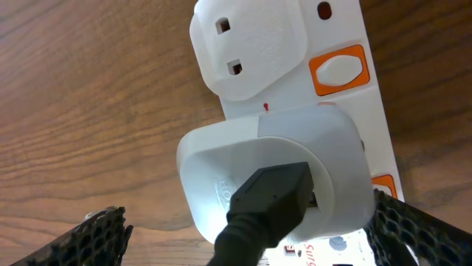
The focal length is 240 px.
> How big a vertical shift, in the gripper's frame, aims the gripper at the orange rocker switch seen at (x=339, y=70)?
[A] up by 2 inches
[B] down by 2 inches
[A] up by 2 inches
> Which way should I jog the tool to line it up with the orange rocker switch seen at (x=339, y=70), left or right?
[A] right
[B] left
[A] right
> Say whether I should move up or down, in my camera's view, to point at the black connector seen at (x=269, y=199).
[A] down
[B] up
[B] up
> The gripper must shift which way to line up with the white adapter seen at (x=287, y=159), left or right?
[A] right
[B] left
[A] right
